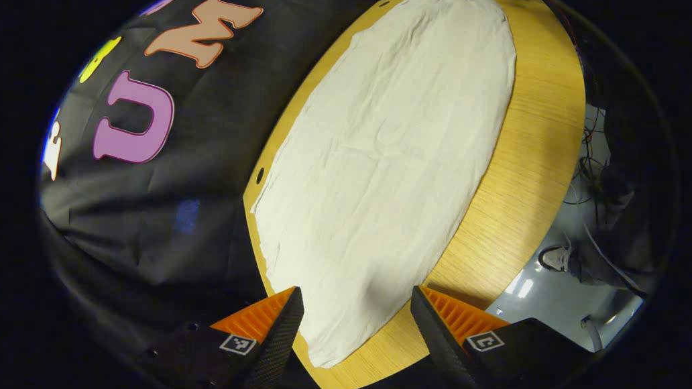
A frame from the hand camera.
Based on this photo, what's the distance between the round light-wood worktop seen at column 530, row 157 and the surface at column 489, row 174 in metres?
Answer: 0.037
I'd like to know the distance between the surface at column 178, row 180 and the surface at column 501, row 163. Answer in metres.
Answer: 0.762
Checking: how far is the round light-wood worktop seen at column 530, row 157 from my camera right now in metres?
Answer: 0.107
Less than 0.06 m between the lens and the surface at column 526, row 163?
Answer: nope
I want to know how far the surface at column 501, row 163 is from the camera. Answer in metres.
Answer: 0.125
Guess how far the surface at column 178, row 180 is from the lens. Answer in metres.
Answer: 0.529
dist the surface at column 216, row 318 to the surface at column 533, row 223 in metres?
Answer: 0.814
